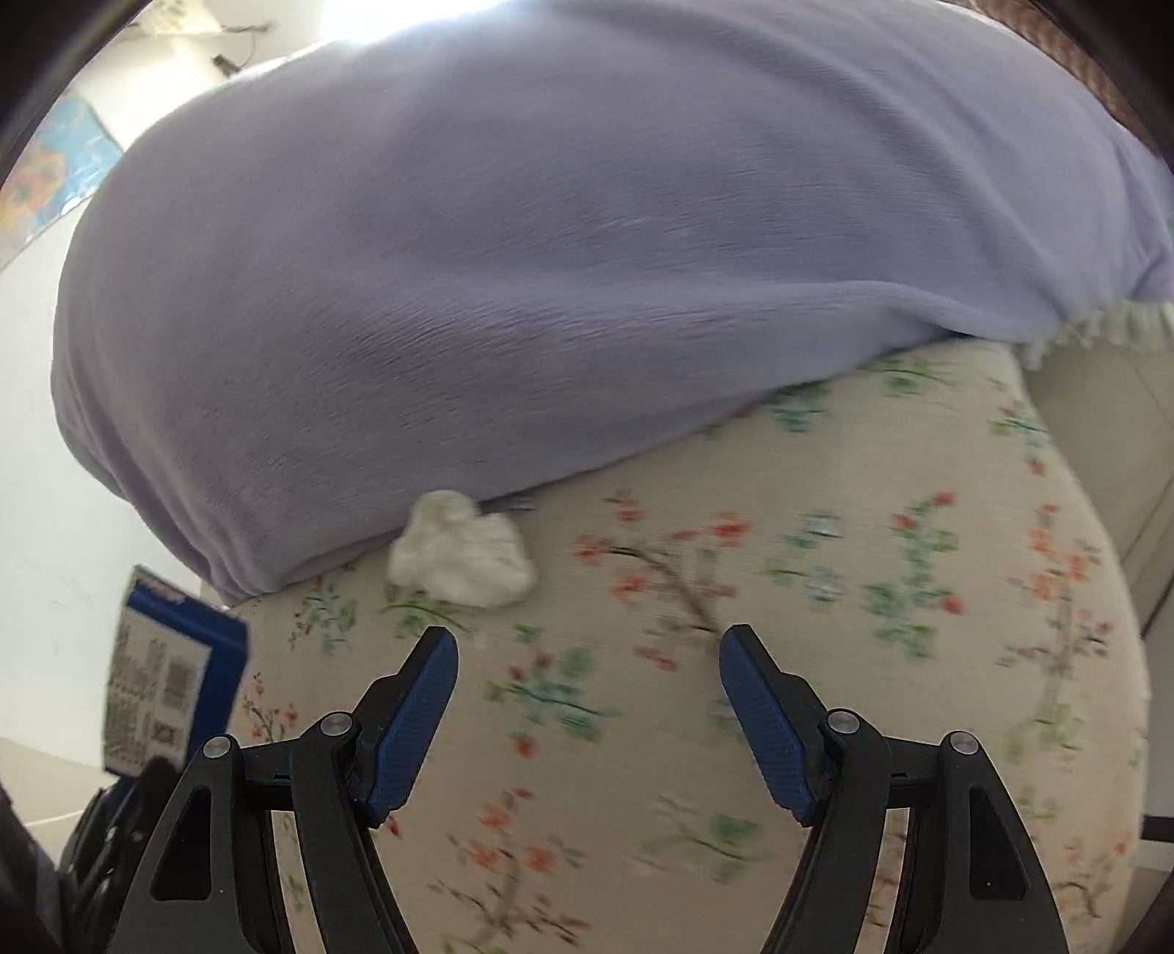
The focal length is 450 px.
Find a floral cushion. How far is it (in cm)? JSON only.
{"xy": [894, 521], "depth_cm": 11.1}
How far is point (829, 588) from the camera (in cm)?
11.1
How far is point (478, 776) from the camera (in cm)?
12.0
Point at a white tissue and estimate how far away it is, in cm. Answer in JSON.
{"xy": [467, 558], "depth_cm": 13.0}
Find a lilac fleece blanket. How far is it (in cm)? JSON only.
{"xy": [495, 253], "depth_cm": 9.0}
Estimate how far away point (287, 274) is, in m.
0.081
